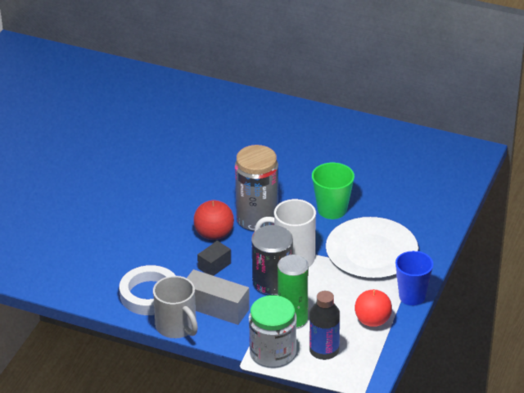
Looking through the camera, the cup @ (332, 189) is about 3.12m away.
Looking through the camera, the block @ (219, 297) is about 2.94m away.
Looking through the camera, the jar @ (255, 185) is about 3.08m away.
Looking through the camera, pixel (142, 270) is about 3.04m away.
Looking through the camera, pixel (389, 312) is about 2.92m away.
